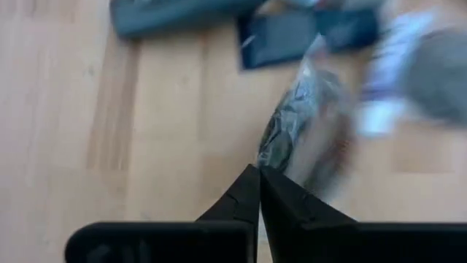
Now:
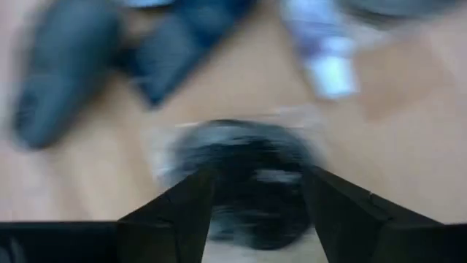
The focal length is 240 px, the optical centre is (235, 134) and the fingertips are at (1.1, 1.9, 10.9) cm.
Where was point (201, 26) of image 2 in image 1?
[328, 36]
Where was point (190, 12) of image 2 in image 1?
[323, 23]
